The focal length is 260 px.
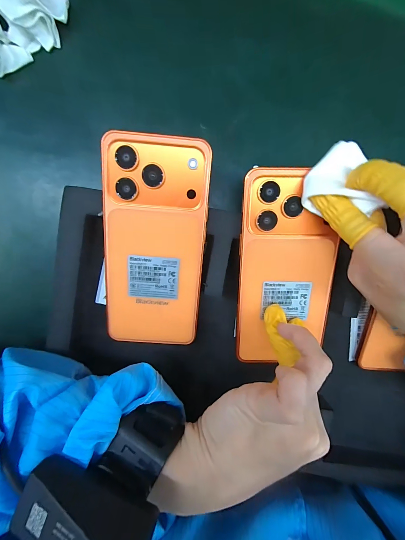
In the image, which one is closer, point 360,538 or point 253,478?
point 253,478

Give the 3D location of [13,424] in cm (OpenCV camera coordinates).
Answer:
(-11.4, 9.3, 15.6)

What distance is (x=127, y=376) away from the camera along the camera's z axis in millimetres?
174

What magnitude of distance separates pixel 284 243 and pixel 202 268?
67 millimetres

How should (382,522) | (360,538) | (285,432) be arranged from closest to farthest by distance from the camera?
(285,432)
(360,538)
(382,522)

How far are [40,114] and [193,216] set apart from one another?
0.544 feet

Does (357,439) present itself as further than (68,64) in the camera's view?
Yes

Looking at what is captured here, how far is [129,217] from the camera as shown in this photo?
0.193 m

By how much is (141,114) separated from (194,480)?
0.272 meters

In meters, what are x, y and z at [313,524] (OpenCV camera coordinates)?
(0.079, 0.182, 0.185)

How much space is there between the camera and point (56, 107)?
22.2cm

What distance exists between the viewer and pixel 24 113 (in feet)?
0.737

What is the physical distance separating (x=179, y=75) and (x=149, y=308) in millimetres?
201

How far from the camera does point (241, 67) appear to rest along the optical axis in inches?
8.74

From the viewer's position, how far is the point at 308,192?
178 mm

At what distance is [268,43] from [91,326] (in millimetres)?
288

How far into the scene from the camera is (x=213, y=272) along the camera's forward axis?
8.38 inches

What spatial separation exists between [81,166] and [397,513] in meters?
0.390

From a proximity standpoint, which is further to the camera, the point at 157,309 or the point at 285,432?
the point at 157,309

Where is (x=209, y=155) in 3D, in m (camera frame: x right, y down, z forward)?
(0.005, -0.080, 0.181)

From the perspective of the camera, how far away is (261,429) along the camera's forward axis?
154 mm

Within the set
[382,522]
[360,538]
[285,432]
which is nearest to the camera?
[285,432]

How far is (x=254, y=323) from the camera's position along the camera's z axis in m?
0.222
